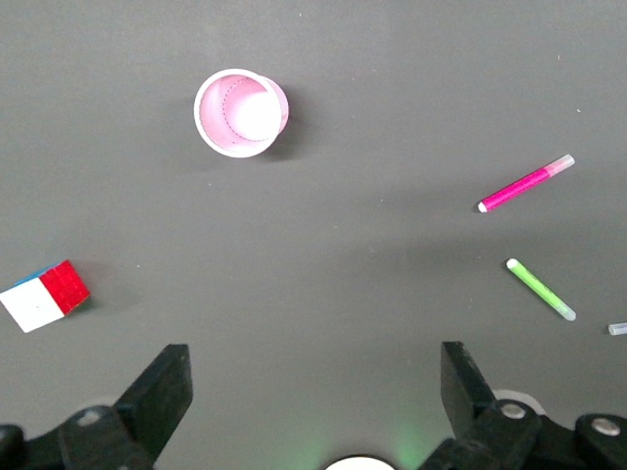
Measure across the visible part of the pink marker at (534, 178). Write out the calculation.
True span ≈ 13.8 cm
Edges: (479, 209), (573, 158)
Span in pixels = sqrt((573 - 479)^2 + (209 - 158)^2) = 107 px
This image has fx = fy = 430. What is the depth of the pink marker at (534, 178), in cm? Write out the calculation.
Distance = focal length * true span / span in pixels = 430 * 13.8 / 107 = 55.5 cm
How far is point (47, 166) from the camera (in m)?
0.551
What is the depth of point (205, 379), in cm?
64.4
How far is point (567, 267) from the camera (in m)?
0.600
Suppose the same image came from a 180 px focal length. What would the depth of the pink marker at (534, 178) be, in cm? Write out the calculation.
Distance = focal length * true span / span in pixels = 180 * 13.8 / 107 = 23.2 cm
